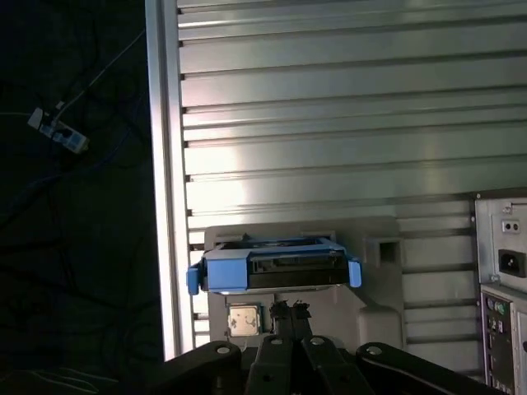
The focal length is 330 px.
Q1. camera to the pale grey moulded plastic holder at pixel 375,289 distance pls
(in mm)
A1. 361 mm.

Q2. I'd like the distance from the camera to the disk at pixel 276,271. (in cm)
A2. 21.6 cm, roughly.

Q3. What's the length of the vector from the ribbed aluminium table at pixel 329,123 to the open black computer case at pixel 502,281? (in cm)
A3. approx 24.6 cm

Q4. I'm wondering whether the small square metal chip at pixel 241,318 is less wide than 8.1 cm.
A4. Yes.

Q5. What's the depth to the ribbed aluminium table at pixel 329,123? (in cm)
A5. Maybe 37.0 cm.

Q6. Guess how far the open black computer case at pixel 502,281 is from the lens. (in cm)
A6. Roughly 33.5 cm.

